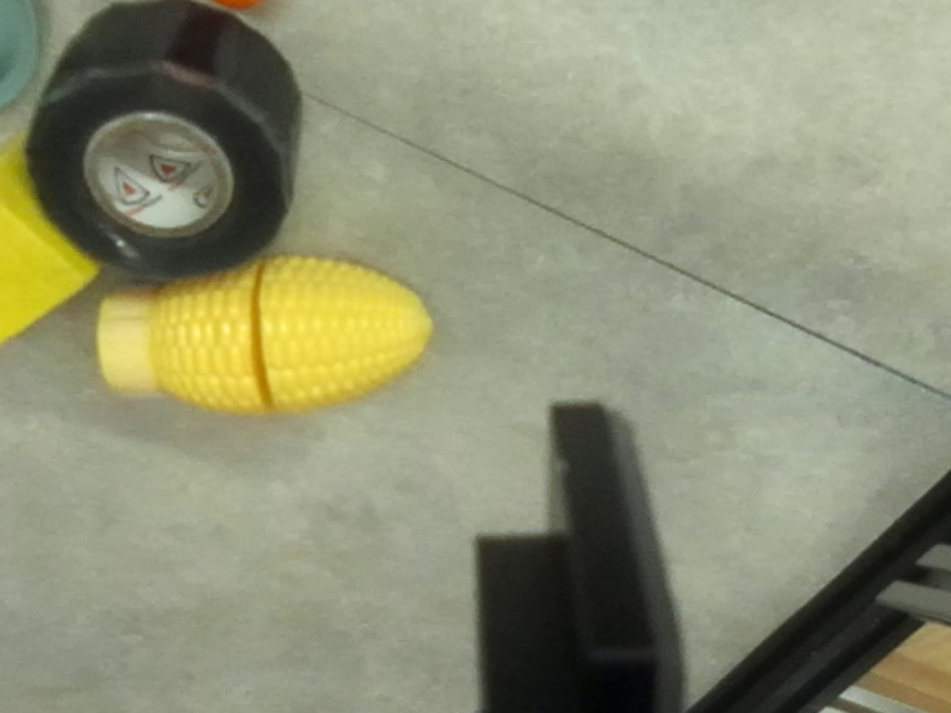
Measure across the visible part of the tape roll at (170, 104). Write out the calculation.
True size ≈ 5.4 cm
Opposite edges: (41, 96), (291, 180)
Apparent size = sqrt((291 - 41)^2 + (180 - 96)^2) = 264 px
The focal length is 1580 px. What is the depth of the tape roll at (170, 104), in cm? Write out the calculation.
Distance = focal length * true size / apparent size = 1580 * 5.4 / 264 = 32.3 cm
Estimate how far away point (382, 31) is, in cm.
34.7
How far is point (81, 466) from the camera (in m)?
0.45
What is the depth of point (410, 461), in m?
0.44
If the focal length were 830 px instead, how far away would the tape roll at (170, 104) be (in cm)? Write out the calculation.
Distance = focal length * true size / apparent size = 830 * 5.4 / 264 = 17.0 cm
